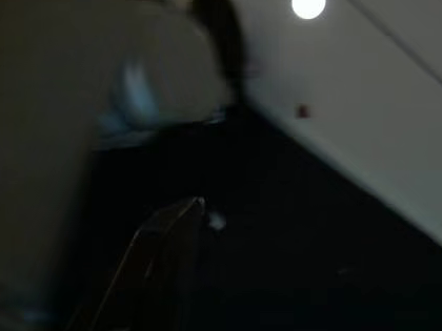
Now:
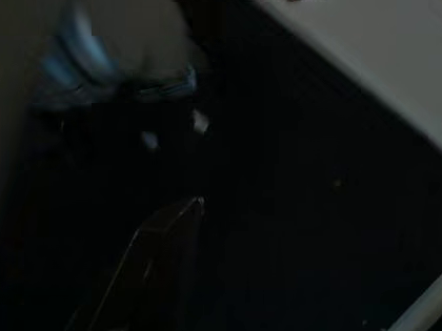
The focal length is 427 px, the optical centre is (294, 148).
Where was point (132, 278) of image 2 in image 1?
on the gripper
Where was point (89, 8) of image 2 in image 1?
moved
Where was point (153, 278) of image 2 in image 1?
on the gripper
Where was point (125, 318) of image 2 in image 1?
on the gripper
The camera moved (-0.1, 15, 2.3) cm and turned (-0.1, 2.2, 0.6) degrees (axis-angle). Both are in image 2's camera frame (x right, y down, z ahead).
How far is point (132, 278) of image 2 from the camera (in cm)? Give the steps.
Match in image 1: it moves with the camera, so can't triangulate
Estimated depth ≈ 7.4 cm
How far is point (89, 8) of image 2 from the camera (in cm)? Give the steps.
Match in image 1: it moved, so can't triangulate
Estimated depth ≈ 25.4 cm
